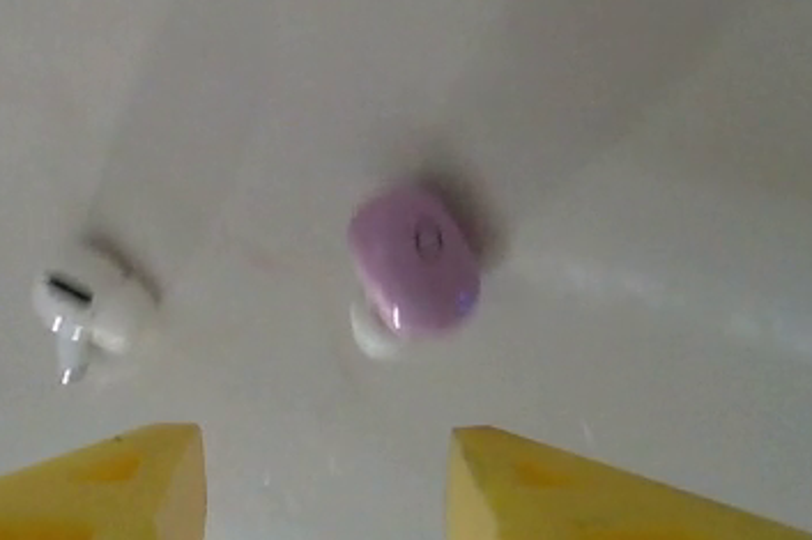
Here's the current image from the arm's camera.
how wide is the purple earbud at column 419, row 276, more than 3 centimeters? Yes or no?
No
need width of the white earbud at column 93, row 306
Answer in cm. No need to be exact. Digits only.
2
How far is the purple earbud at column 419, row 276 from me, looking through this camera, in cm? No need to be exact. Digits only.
12
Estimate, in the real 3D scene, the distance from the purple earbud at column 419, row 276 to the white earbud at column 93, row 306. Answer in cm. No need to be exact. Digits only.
7
